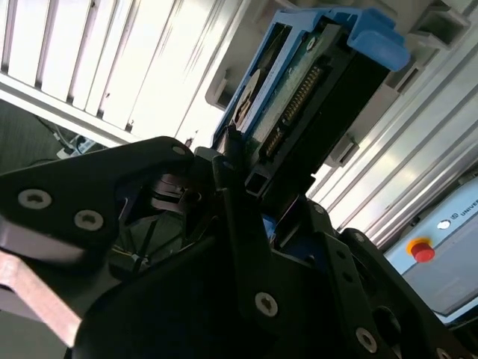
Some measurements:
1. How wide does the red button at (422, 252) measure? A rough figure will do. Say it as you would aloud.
Three centimetres
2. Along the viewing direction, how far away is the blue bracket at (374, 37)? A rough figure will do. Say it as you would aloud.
Nine centimetres
